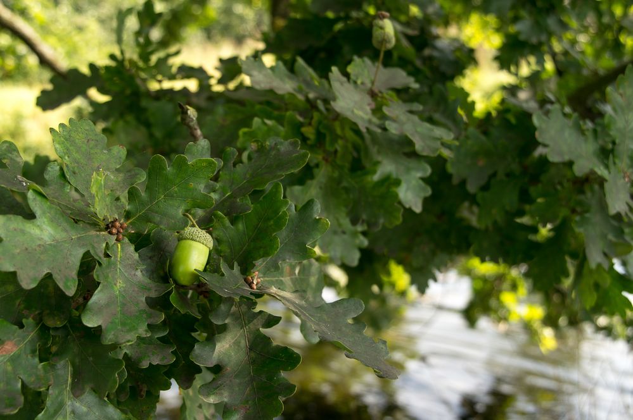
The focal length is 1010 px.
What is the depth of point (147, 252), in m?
0.43
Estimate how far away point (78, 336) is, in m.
0.42
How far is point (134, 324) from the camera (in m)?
0.40
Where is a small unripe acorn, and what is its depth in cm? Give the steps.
Pixel: (190, 255)
Endpoints: (179, 284), (200, 229)
Span in the image = sqrt((200 - 179)^2 + (284 - 229)^2) = 59 px
Physical span ≈ 2.5 cm
Depth = focal length * physical span / span in the image = 1010 * 2.5 / 59 = 42.8 cm
